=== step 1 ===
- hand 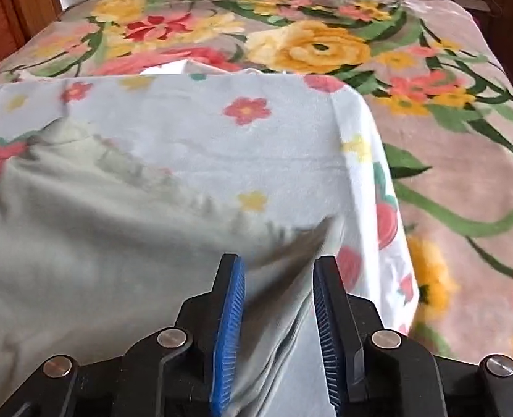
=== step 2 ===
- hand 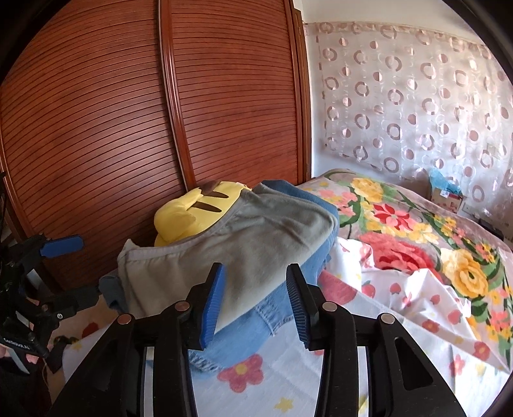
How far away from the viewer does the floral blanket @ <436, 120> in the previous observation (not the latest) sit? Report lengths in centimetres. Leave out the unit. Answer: 63.4
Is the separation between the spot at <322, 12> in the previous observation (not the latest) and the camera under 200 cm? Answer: yes
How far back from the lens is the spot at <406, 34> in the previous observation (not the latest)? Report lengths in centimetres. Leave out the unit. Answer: 90.9
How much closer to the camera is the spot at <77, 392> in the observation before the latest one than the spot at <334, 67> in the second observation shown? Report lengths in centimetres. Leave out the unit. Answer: 122.2
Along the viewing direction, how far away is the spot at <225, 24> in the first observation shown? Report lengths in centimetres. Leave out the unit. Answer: 99.7
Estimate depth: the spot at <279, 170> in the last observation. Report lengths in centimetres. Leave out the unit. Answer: 123.2
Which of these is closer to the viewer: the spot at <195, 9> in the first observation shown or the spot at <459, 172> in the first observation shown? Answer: spot at <459, 172> in the first observation shown
